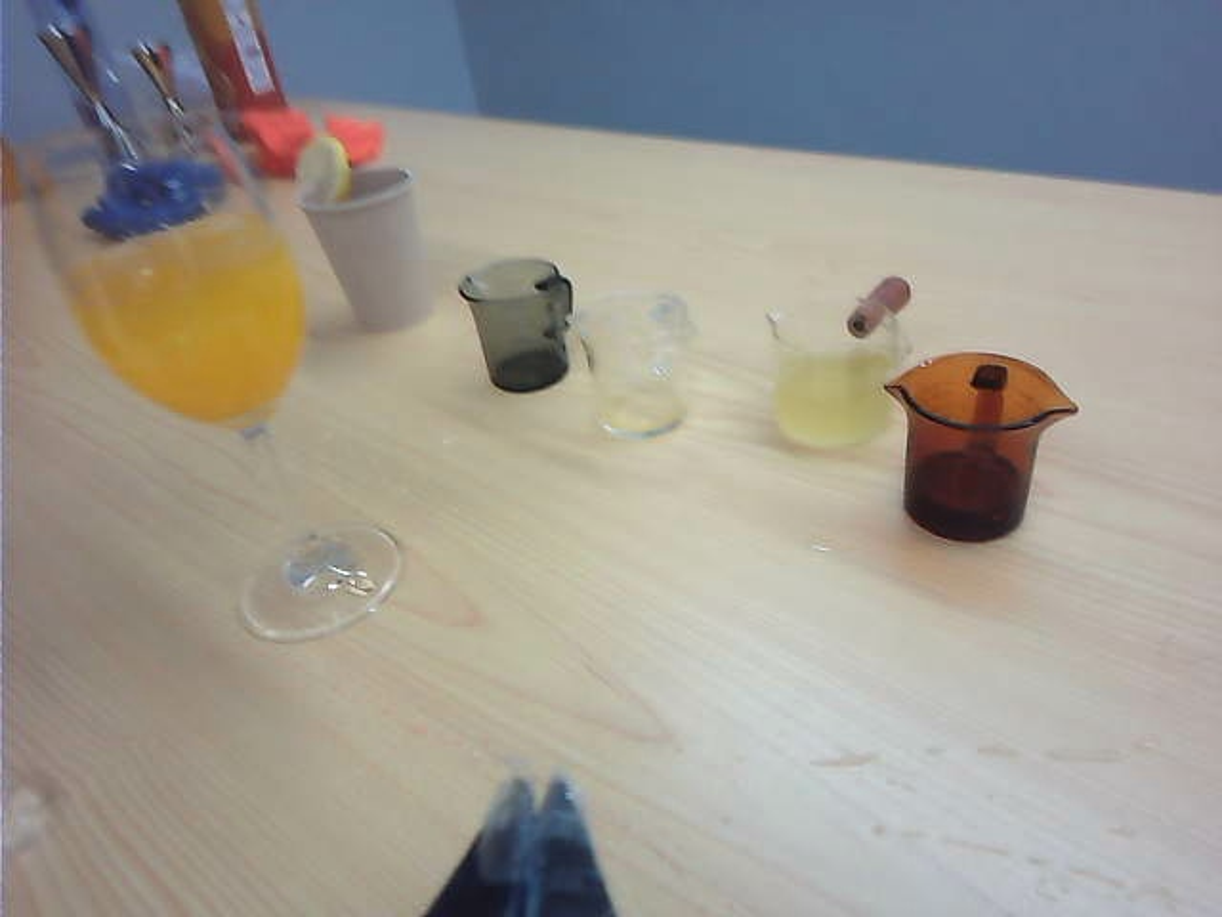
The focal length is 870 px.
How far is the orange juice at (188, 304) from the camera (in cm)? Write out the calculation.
Physical size ≈ 7.1 cm
Opposite edges: (167, 230), (224, 423)
Apparent size = √((224 - 167)² + (423 - 230)²) = 201 px
Distance = focal length · physical size / apparent size = 870 · 7.1 / 201 = 30.7 cm
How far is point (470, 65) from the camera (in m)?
2.64
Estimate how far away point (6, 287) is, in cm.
77.7
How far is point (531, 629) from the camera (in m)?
0.36
